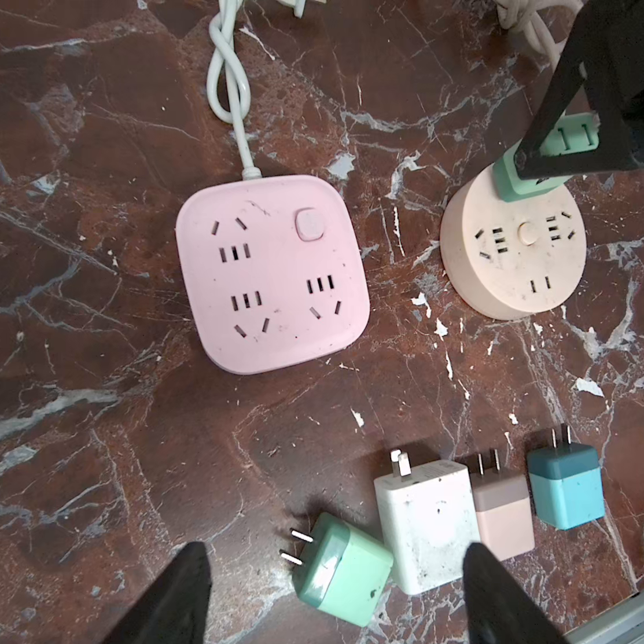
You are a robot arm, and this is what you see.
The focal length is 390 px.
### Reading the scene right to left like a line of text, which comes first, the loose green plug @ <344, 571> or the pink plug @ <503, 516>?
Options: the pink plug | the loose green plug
the pink plug

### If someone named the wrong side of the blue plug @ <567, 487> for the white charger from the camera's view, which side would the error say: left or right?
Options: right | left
right

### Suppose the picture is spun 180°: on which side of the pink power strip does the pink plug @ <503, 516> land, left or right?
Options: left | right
left

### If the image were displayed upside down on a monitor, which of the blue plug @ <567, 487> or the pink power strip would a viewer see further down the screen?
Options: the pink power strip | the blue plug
the pink power strip

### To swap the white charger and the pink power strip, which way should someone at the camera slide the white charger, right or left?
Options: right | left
left

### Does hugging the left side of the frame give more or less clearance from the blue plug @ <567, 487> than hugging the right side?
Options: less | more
more

